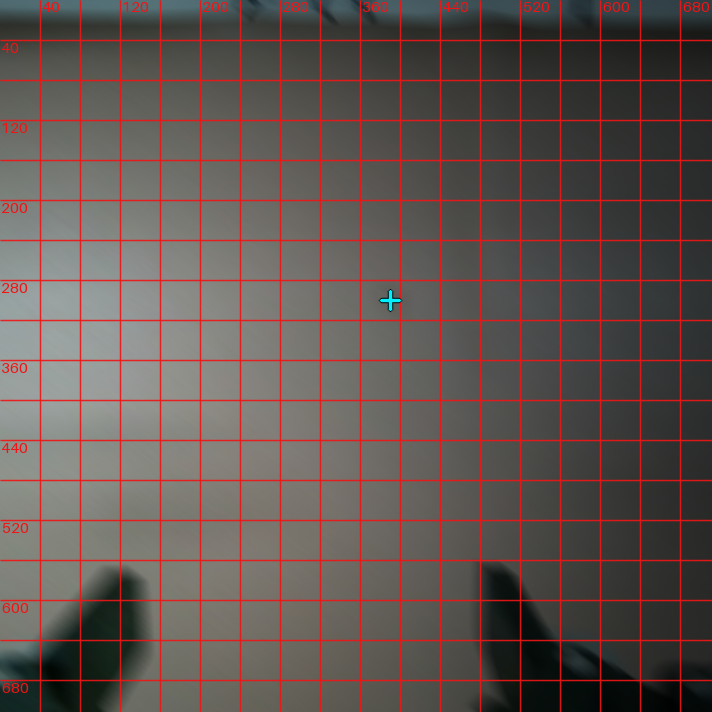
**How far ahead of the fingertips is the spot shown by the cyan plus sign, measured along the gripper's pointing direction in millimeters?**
About 427 mm

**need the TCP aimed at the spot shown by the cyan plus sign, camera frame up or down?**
Up

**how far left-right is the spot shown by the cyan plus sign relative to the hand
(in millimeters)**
50 mm to the right

